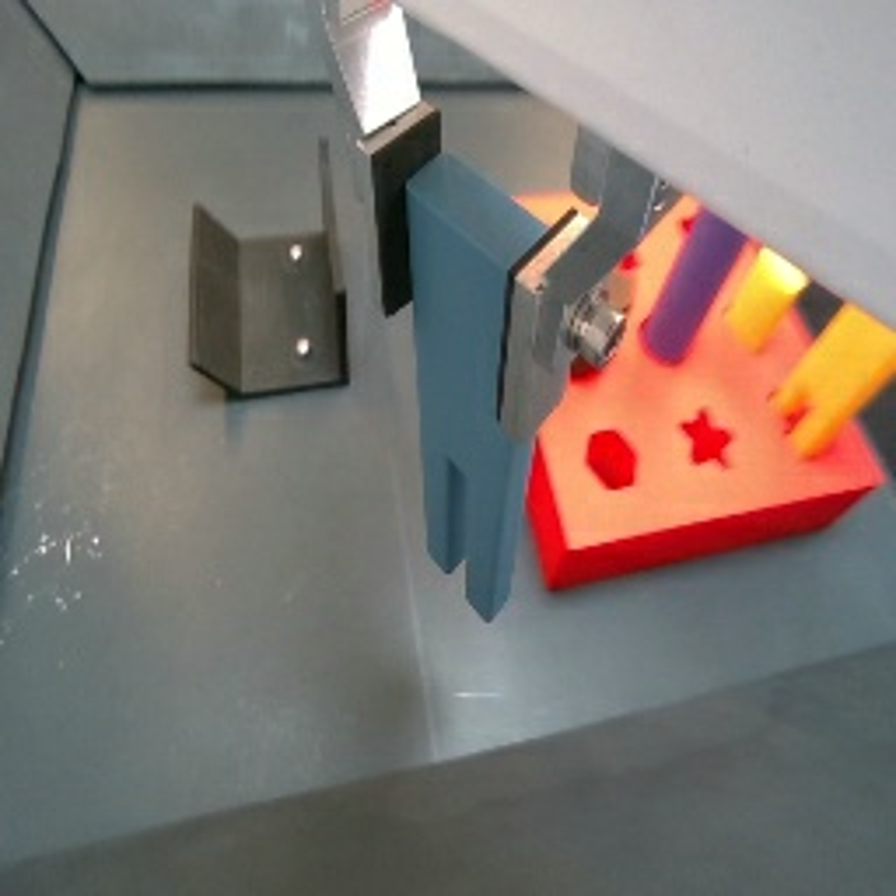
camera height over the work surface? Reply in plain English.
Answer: It's 33.1 centimetres up.
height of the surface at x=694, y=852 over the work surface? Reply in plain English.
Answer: Its height is 7.2 centimetres.
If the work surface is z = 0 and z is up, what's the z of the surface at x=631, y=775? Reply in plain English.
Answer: It's 3.7 centimetres up.
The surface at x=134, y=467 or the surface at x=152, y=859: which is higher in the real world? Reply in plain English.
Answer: It's the surface at x=152, y=859.
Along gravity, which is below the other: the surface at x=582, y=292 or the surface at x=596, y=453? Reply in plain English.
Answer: It's the surface at x=596, y=453.
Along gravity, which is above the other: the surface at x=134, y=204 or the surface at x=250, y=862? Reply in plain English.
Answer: The surface at x=250, y=862 is higher.
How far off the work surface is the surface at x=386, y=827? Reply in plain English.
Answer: Its height is 3.1 centimetres.
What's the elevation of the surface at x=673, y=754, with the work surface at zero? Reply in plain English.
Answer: Its height is 3.4 centimetres.
